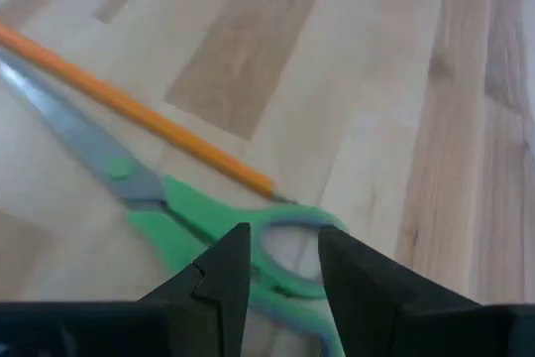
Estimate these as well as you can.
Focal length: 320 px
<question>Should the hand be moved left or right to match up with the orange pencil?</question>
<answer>left</answer>
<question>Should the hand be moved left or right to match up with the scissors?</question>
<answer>left</answer>
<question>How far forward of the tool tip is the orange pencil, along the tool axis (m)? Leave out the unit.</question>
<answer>0.056</answer>
